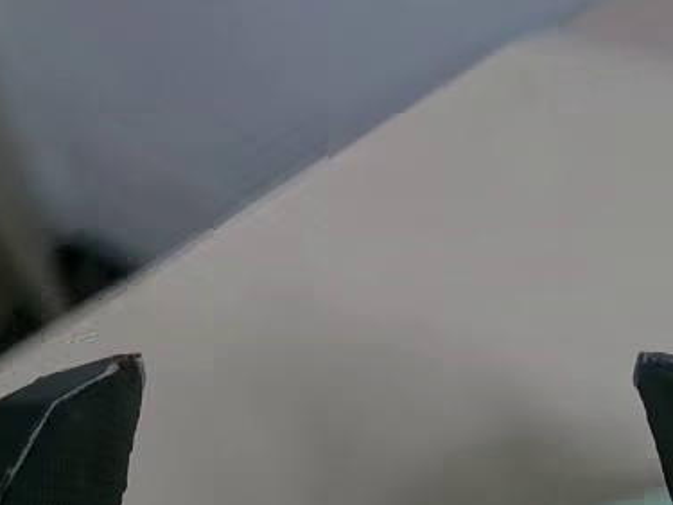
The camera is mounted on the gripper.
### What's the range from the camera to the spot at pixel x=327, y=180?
321 mm

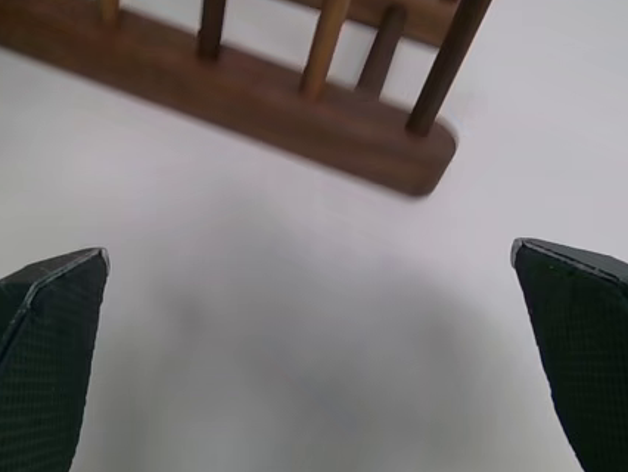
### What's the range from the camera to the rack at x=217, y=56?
189 mm

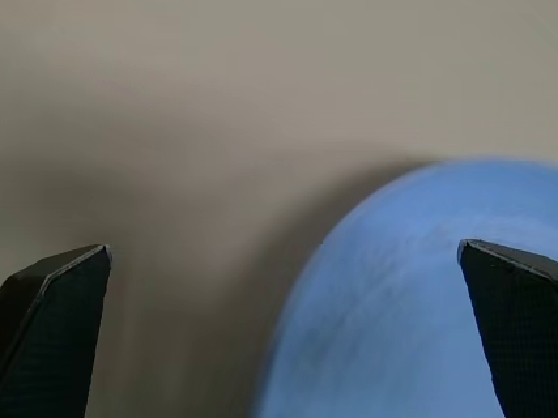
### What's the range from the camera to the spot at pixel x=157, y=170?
143 mm

